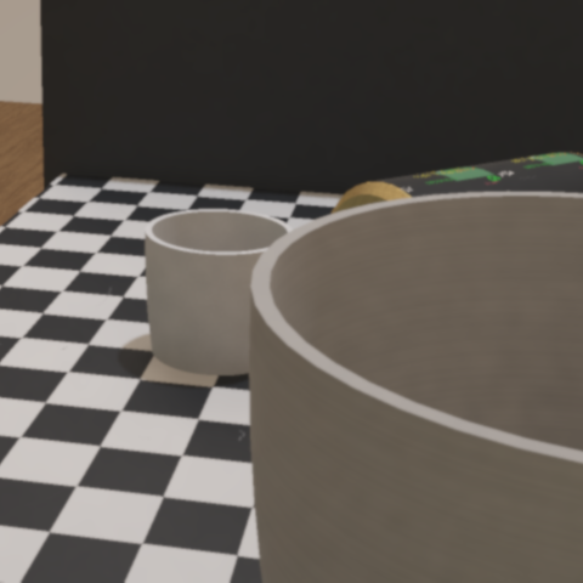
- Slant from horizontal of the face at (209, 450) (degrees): 0
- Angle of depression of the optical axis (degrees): 20
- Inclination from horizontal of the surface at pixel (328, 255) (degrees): 89
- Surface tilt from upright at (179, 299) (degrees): 2
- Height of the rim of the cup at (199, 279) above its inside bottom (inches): 1.8
